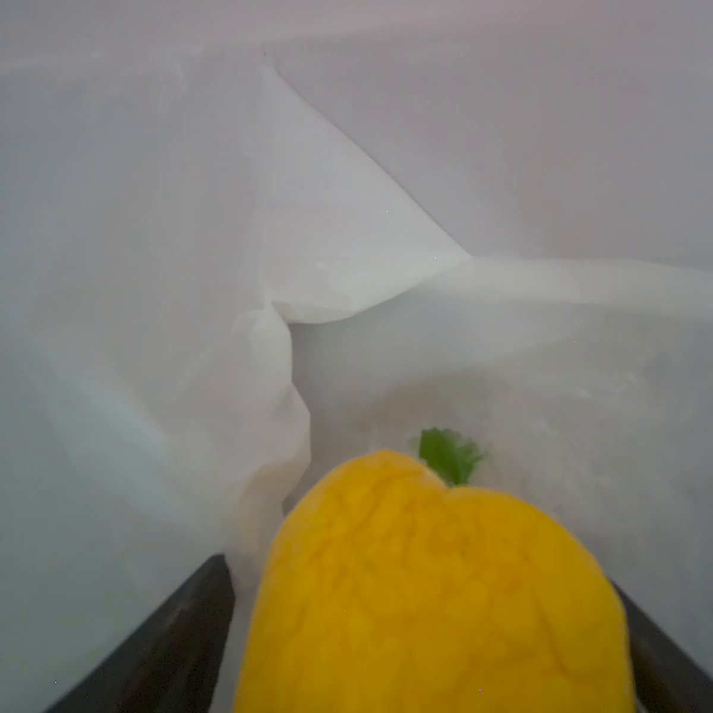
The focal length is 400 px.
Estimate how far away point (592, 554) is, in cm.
10.0
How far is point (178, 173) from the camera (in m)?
0.172
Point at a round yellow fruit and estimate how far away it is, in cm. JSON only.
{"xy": [506, 627], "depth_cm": 5.3}
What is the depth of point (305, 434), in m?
0.121
